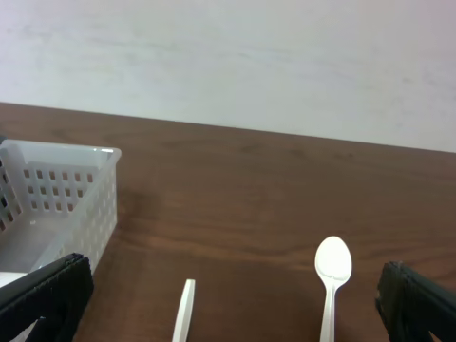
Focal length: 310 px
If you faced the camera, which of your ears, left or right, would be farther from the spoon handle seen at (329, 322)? right
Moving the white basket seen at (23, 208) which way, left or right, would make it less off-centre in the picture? right
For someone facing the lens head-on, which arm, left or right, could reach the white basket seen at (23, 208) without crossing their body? right
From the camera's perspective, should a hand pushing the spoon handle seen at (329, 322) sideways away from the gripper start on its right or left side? left
